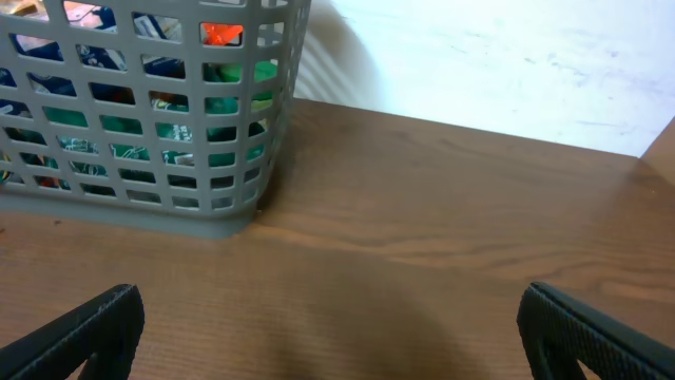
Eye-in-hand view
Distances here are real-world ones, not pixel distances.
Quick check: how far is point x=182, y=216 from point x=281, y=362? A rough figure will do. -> About 15 cm.
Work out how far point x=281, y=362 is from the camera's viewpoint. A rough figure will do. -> 24 cm.
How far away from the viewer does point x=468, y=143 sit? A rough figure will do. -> Estimated at 57 cm.
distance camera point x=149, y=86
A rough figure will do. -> The camera is 21 cm from point x=149, y=86.
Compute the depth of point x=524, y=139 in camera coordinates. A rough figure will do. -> 61 cm from the camera.
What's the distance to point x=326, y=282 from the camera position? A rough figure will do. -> It's about 30 cm away.
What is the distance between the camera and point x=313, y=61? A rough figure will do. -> 57 cm.
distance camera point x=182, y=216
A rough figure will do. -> 29 cm, roughly.
